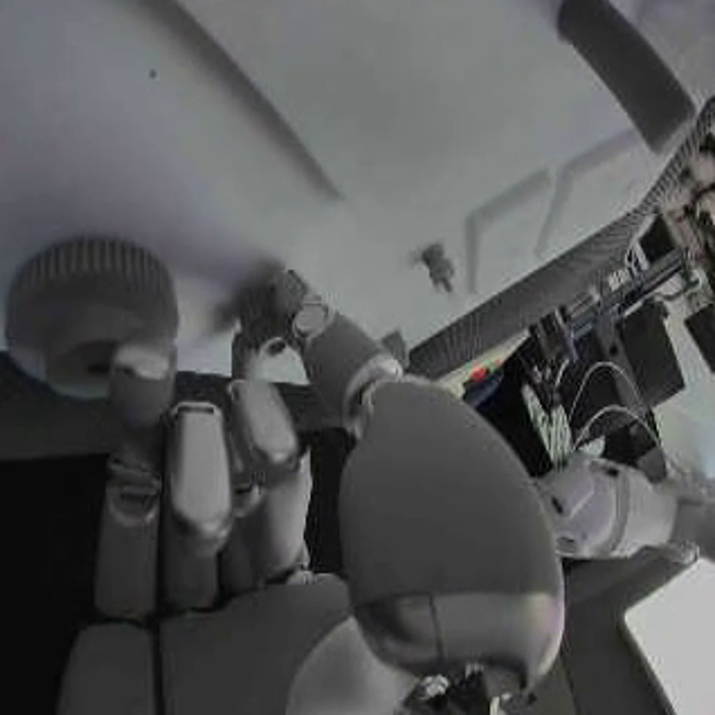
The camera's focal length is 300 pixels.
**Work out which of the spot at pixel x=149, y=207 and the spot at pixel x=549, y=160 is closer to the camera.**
spot at pixel x=149, y=207

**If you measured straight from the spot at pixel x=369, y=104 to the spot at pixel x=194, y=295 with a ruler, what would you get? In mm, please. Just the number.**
82

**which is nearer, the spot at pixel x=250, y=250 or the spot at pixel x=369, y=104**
spot at pixel x=369, y=104

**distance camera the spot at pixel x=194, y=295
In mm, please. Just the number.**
105

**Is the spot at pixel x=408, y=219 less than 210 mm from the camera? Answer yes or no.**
Yes

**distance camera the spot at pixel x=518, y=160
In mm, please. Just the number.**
120

